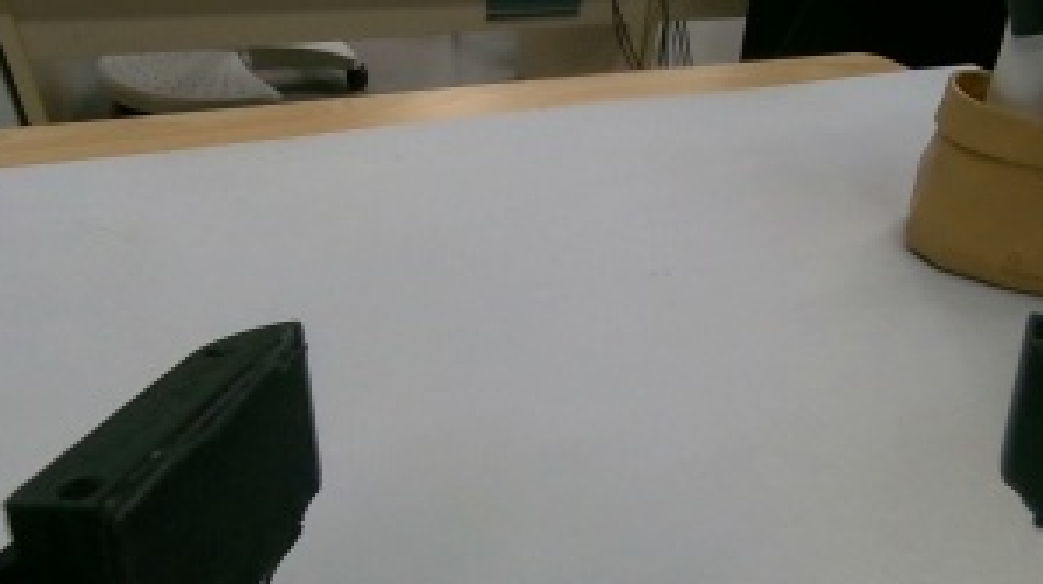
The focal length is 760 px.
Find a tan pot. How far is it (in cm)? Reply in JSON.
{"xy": [1016, 173], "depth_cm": 31.0}
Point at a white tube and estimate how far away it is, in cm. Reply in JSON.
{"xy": [1023, 78], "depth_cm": 31.3}
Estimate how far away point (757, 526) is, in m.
0.22
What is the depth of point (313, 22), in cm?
134.4
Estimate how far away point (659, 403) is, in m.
0.26
